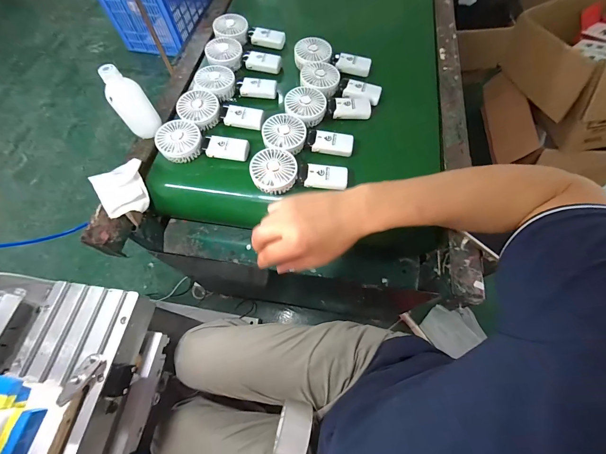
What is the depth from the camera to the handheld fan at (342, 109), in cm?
60.4
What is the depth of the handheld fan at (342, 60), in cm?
66.4
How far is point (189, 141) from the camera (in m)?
0.559
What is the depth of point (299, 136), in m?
0.548
